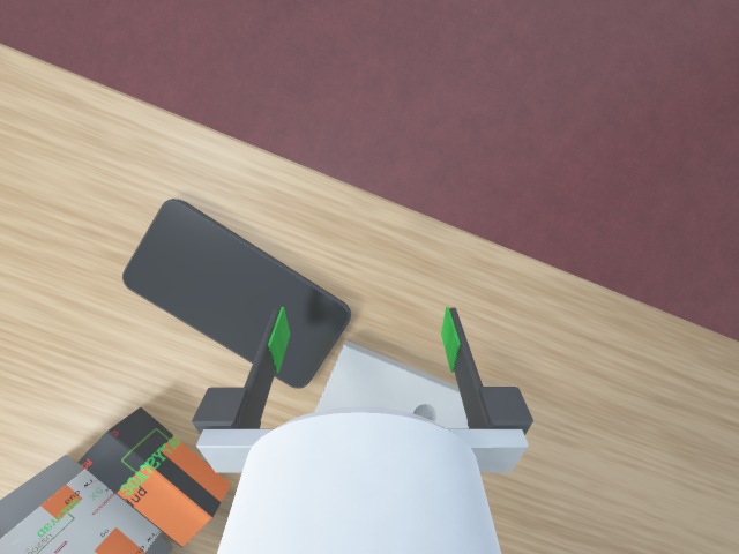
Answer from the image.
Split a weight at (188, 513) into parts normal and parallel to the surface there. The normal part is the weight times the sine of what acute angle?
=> 90 deg.
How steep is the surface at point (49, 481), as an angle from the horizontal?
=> 90 deg.
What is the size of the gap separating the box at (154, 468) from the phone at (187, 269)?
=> 7.4 centimeters.
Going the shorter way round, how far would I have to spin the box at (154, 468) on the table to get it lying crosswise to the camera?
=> 45 deg.
